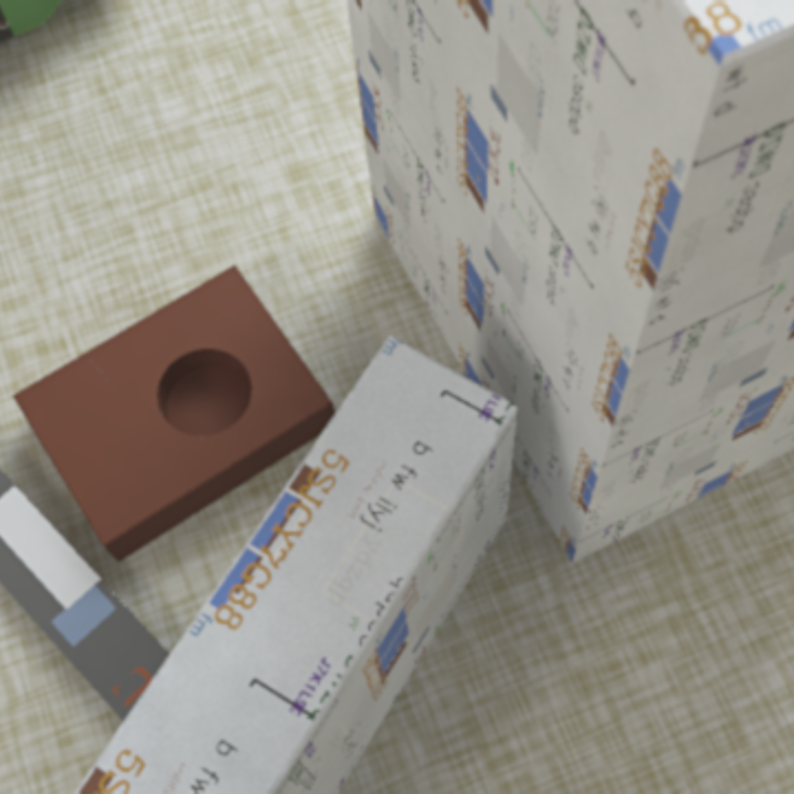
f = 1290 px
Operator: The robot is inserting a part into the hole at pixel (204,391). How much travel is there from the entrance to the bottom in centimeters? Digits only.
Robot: 1.1
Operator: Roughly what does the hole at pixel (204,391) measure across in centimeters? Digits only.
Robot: 2.6
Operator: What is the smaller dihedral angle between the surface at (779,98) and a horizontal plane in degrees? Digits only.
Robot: 90
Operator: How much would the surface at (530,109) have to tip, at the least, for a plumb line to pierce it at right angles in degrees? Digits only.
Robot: 90
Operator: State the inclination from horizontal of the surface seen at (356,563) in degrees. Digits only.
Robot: 0
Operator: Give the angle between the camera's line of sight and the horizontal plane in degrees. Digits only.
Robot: 68
